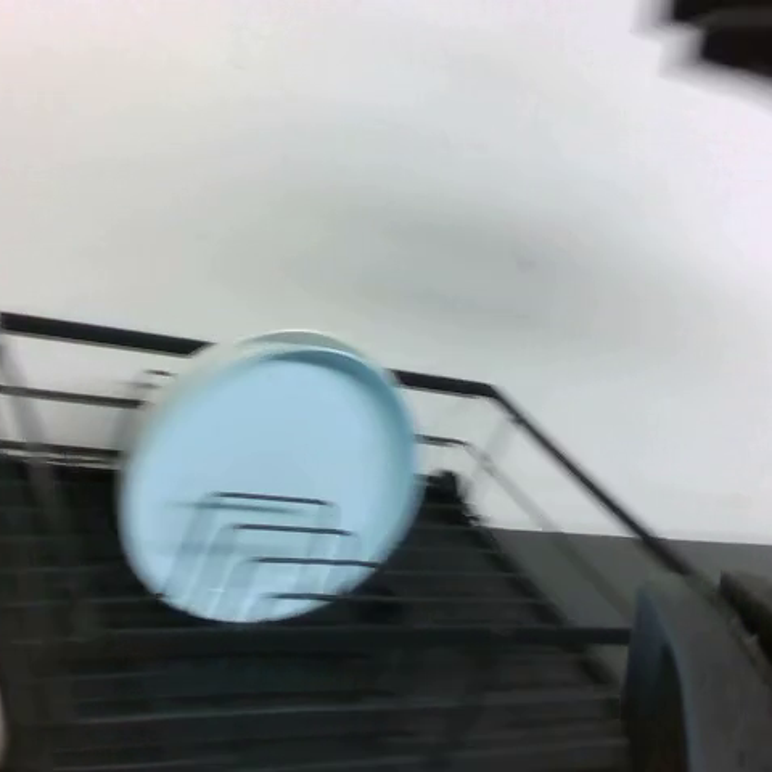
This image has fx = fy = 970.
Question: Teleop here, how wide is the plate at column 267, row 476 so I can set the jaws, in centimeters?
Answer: The plate at column 267, row 476: about 20.0 centimeters.

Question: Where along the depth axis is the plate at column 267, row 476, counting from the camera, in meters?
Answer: It's about 0.628 meters away.

